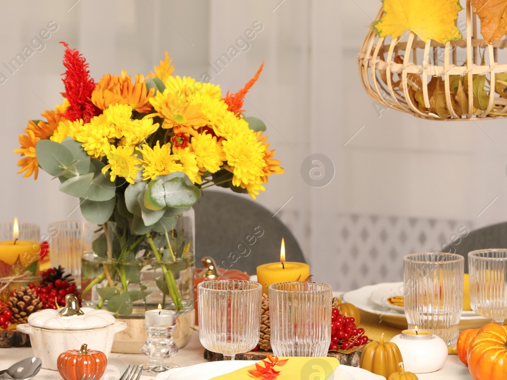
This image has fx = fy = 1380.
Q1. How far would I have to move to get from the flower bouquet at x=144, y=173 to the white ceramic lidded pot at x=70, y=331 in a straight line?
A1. Around 0.24 m.

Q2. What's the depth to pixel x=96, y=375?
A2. That's 1.82 m.

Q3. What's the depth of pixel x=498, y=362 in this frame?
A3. Approximately 1.79 m.

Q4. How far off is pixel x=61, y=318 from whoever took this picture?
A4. I'd estimate 1.88 m.

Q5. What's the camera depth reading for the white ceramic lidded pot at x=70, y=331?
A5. Around 1.86 m.

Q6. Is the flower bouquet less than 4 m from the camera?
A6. yes

